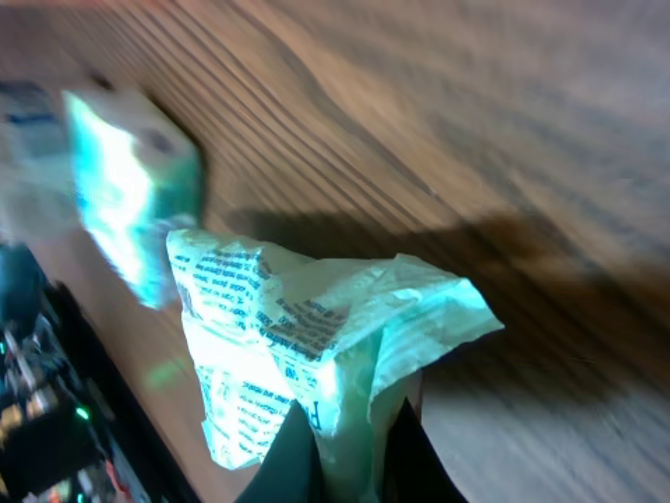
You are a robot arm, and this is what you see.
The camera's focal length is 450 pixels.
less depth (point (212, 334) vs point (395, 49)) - point (395, 49)
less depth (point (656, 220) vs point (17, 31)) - point (656, 220)
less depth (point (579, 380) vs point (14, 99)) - point (579, 380)
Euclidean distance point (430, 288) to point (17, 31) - 0.338 meters
